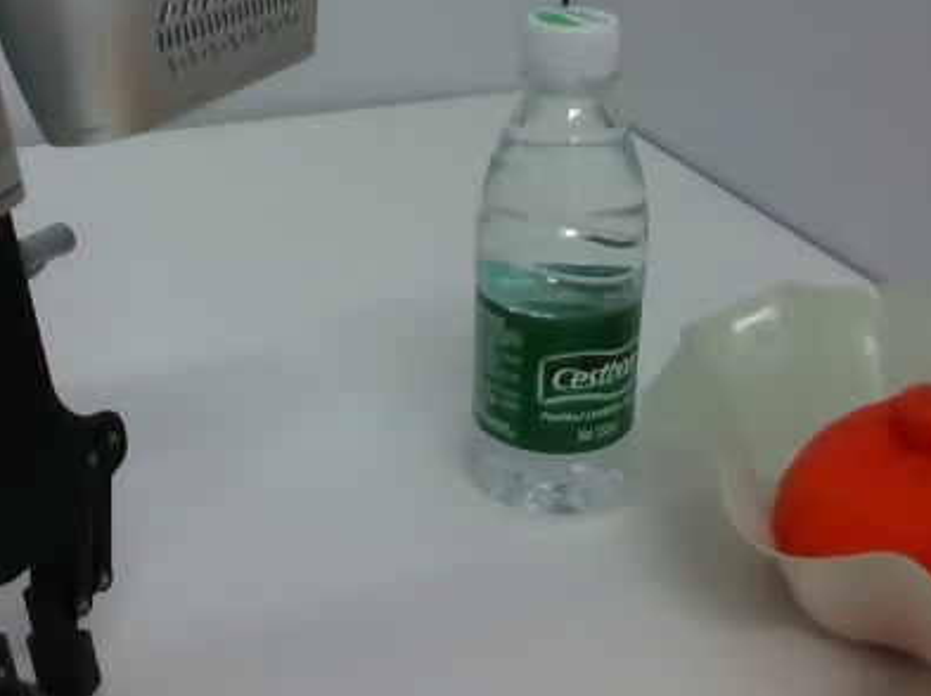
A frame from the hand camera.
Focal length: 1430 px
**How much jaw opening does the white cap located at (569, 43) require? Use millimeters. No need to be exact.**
30 millimeters

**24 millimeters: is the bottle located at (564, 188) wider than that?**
yes

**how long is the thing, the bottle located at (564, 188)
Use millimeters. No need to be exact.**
179 millimeters

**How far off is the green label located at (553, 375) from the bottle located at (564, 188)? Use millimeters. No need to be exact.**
65 millimeters

